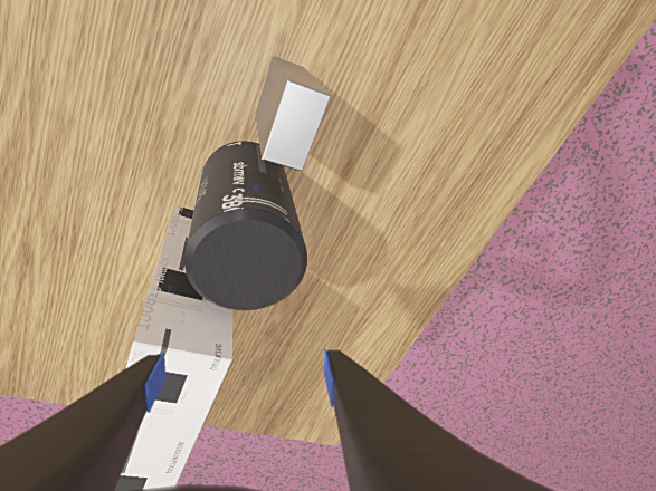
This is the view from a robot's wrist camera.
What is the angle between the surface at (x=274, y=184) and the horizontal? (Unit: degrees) 90
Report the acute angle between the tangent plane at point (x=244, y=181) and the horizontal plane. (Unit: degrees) 90
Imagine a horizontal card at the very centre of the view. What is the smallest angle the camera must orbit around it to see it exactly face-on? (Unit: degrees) 34
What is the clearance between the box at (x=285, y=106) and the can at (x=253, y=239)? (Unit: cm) 1.9
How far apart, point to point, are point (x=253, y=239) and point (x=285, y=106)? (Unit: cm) 6.8
